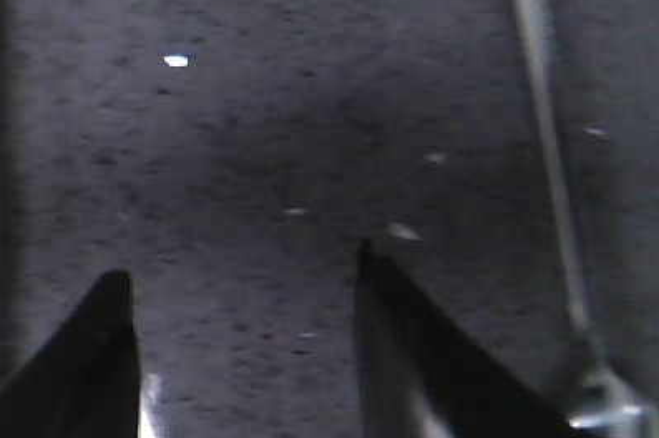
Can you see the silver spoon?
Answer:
yes
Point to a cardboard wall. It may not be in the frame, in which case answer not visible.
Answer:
not visible
